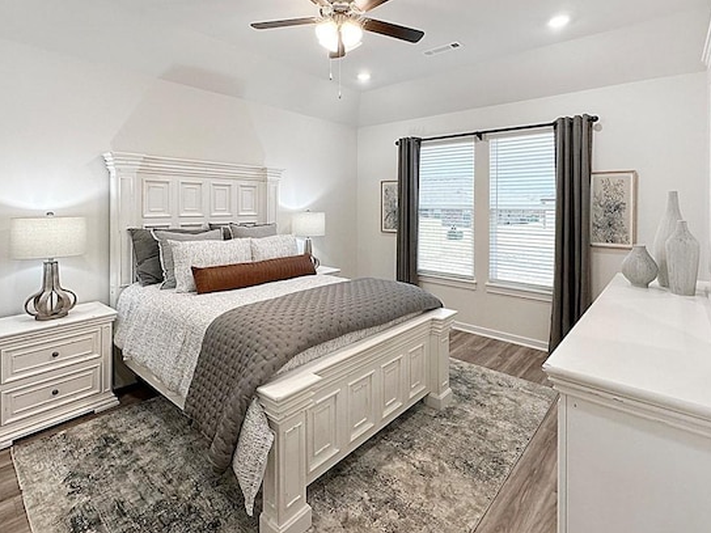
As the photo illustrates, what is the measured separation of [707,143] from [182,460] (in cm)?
442

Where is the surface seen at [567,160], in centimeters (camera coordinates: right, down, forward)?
(201, -100, 365)

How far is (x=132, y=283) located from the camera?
339 cm

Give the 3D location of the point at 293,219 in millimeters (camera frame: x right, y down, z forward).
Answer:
(-694, -532, 4523)

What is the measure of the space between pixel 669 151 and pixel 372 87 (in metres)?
3.14

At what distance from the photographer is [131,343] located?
2913mm

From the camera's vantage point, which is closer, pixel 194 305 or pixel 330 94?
pixel 194 305

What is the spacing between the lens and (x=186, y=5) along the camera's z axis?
2917 millimetres

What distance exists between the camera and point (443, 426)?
2649 millimetres

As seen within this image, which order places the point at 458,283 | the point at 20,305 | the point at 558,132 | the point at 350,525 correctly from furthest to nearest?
the point at 458,283
the point at 558,132
the point at 20,305
the point at 350,525

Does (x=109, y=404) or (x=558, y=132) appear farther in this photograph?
(x=558, y=132)

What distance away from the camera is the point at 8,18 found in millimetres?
2706

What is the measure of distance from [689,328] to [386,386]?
1.60 m

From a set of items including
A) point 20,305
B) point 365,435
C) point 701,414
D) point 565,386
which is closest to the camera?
point 701,414

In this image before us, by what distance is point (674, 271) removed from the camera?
1.92 m

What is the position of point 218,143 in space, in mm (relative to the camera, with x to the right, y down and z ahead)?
(-1375, -1232, 4038)

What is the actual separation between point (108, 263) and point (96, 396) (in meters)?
1.07

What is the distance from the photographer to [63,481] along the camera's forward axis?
7.13 feet

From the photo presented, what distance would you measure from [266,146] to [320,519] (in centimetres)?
375

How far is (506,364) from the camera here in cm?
367

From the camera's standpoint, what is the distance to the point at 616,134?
11.4 ft

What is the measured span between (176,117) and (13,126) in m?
1.19

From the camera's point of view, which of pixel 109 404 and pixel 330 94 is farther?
pixel 330 94
